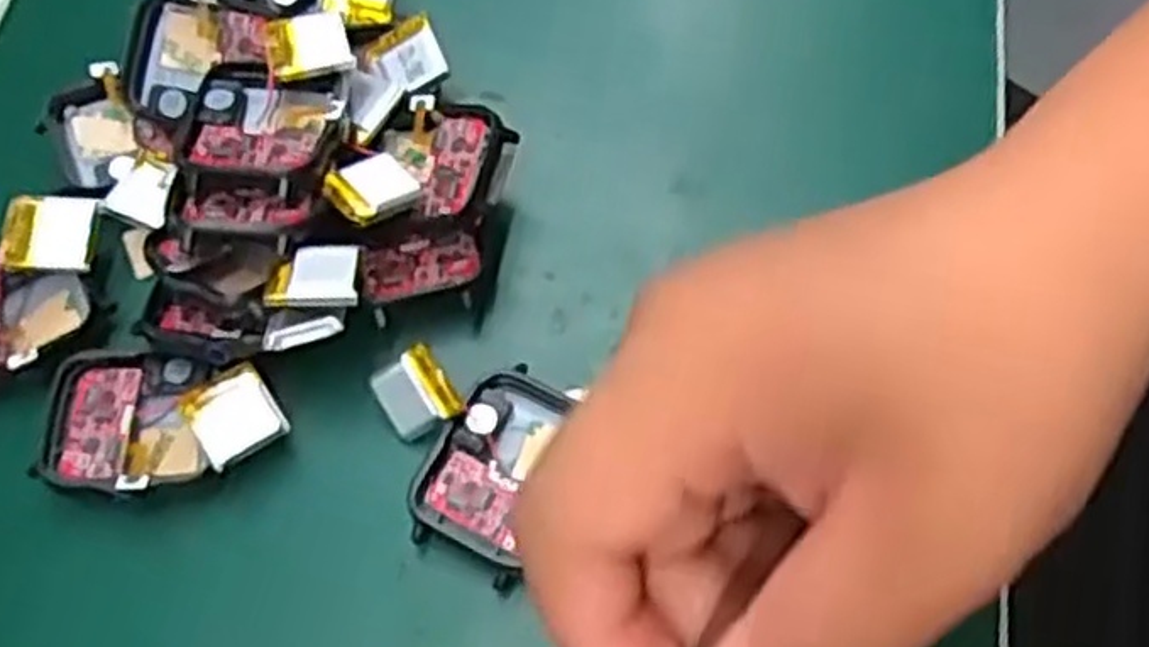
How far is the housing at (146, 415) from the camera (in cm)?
28.7
